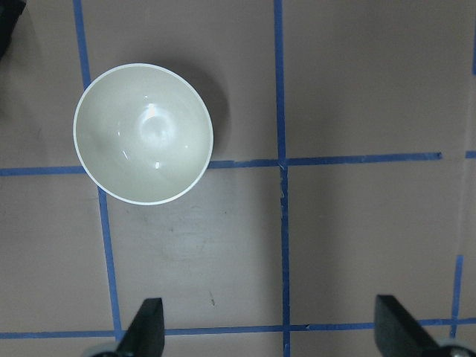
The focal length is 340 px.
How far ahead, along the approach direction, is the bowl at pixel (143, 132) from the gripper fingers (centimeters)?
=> The forward distance from the fingertips along the approach axis to the bowl at pixel (143, 132) is 29.3 cm.
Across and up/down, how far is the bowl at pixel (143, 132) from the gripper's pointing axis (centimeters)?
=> In the gripper's frame, pointing the fingers straight at the bowl at pixel (143, 132) calls for a shift of 13.9 cm left and 8.6 cm up.
